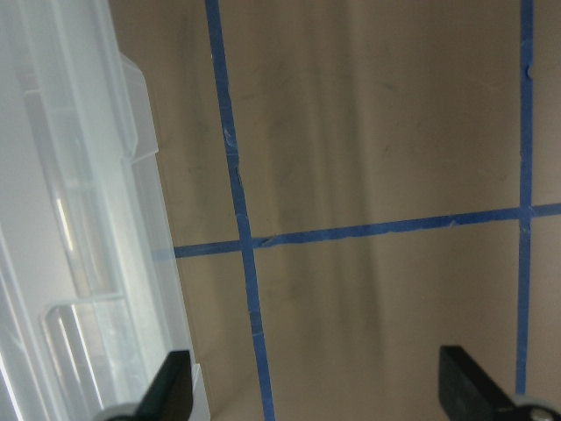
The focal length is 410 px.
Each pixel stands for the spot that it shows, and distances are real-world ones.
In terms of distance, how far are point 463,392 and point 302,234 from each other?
22.4 cm

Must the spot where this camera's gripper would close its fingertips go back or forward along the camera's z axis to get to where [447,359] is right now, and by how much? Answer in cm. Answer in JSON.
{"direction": "back", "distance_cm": 2.1}

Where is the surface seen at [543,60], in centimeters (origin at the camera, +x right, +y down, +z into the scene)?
(20.2, -11.5, 31.5)

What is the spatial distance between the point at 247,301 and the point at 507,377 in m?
0.254

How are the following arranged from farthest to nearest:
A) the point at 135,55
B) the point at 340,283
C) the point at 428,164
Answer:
the point at 340,283, the point at 428,164, the point at 135,55

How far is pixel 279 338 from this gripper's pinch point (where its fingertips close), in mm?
213

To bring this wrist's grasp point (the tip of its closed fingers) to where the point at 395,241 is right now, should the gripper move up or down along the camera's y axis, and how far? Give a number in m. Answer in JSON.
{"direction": "up", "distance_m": 0.031}

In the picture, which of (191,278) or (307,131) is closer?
(307,131)

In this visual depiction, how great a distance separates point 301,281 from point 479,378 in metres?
0.237

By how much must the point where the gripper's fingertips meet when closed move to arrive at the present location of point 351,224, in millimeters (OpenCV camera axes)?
(45, -46, 182)

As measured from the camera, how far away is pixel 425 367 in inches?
14.69

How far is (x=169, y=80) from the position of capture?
314mm

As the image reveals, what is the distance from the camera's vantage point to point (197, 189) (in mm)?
333

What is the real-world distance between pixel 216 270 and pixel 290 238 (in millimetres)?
70

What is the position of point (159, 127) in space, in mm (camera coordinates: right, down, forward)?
(-100, -64, 322)

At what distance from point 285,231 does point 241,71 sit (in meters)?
0.133

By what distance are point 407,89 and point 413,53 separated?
28 millimetres

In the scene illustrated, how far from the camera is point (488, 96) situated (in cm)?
32.1

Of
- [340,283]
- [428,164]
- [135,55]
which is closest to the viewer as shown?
[135,55]

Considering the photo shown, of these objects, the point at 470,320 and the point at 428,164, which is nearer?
the point at 428,164

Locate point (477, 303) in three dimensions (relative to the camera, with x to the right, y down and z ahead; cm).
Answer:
(17.0, 8.5, 36.0)

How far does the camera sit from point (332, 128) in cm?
32.4

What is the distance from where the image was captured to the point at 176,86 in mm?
315

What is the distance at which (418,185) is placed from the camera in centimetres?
33.6

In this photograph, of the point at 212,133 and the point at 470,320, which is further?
the point at 470,320

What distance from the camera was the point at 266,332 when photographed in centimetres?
36.3

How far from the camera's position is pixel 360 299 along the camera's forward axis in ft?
1.171
